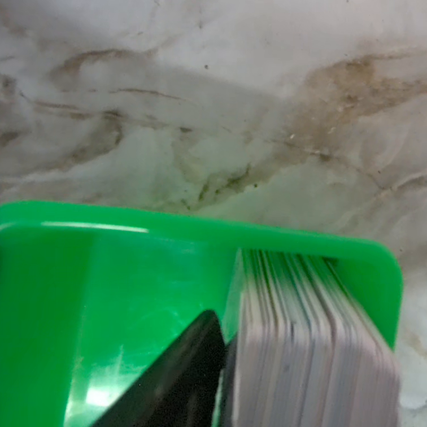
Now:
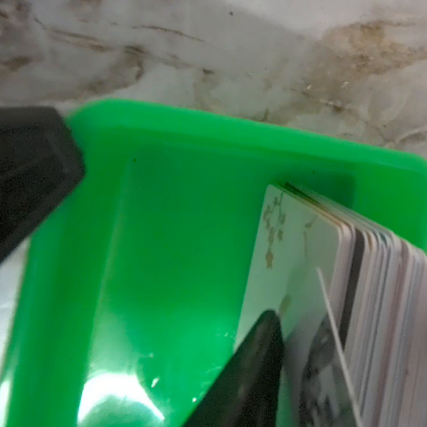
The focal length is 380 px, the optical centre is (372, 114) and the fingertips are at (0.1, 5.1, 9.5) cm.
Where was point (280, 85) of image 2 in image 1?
[261, 136]
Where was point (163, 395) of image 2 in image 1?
out of view
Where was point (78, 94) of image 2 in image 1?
[62, 162]
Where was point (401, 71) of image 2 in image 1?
[395, 109]
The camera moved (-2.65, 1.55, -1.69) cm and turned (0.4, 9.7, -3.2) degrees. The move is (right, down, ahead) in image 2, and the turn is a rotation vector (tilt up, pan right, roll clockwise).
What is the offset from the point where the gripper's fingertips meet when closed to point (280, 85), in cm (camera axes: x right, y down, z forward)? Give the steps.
In image 1: (261, 136)
Lens distortion: small
Corrected for the turn = (261, 136) rotated by (-0.4, -9.7, 3.2) degrees = (186, 132)
Disparity in x = 186 - 280 = -94 px
Pixels from centre = 186 - 372 = -186 px
Depth = (focal length * move right - pixels from centre * move ahead) / disparity = (380 * (-2.65) - (-186) * (-1.69)) / (-94) = (-1007 - 314.34) / (-94) = -1321.34 / (-94) = 14.1 cm
Right of the camera = (x - centre x) * depth / focal length = (280 - 372) * 14.1 / 380 = -3.4 cm
Down from the camera = (y - centre y) * depth / focal length = (85 - 114) * 14.1 / 380 = -1.1 cm
From the fingertips = (right, down, depth) - fingertips = (-3.4, -1.1, 14.1) - (0.1, 5.1, 9.5) = (-3.5, -6.2, 4.6) cm
If I closed now, would that point be between the fingertips? no
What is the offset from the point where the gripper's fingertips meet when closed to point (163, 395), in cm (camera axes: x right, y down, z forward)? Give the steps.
In image 1: out of view, so can't triangulate
Estimated depth ≈ 12.1 cm
Right of the camera ≈ -6.7 cm
Down from the camera ≈ 8.3 cm
From the fingertips = (right, down, depth) - fingertips = (-6.7, 8.3, 12.1) - (0.1, 5.1, 9.5) = (-6.8, 3.2, 2.6) cm
If I closed now, would that point be between the fingertips? no
